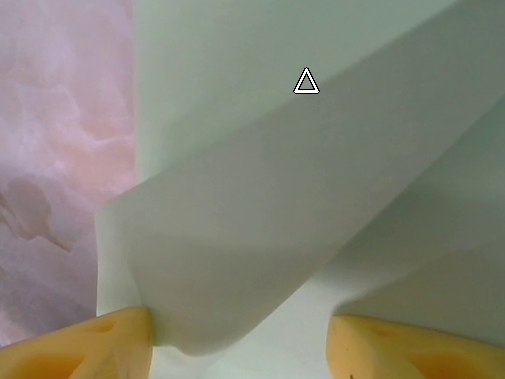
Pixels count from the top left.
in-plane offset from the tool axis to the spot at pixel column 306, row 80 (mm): right 10, then up 58
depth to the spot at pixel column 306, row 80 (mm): 67
